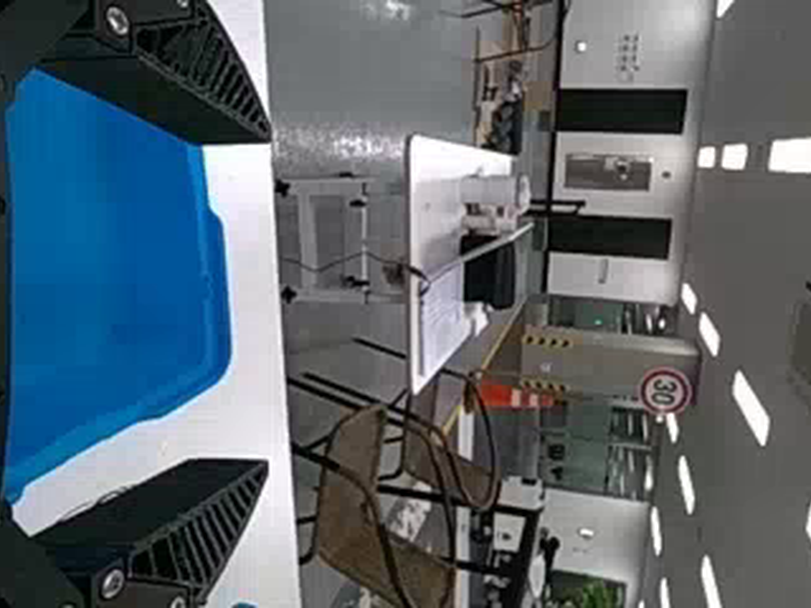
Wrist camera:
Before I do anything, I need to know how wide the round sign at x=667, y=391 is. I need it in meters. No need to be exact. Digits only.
0.5
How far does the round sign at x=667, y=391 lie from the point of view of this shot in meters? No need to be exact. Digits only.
5.0
